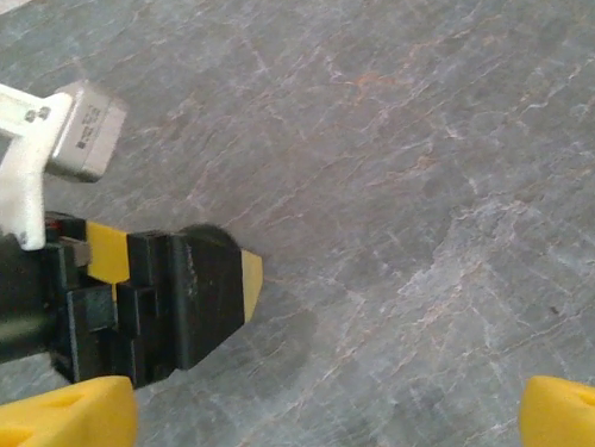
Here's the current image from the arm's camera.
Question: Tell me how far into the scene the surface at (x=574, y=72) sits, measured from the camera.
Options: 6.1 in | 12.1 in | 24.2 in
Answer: 12.1 in

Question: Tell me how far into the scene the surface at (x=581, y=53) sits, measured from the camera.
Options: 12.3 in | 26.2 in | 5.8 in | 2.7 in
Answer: 12.3 in

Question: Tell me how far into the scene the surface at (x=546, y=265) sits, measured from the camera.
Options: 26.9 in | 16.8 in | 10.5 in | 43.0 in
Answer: 10.5 in

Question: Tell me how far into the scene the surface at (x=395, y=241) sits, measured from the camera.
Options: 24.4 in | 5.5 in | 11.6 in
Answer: 11.6 in

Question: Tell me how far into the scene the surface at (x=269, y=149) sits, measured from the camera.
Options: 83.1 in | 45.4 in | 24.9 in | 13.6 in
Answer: 13.6 in

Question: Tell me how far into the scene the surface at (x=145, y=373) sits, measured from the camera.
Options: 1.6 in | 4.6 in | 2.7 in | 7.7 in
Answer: 7.7 in

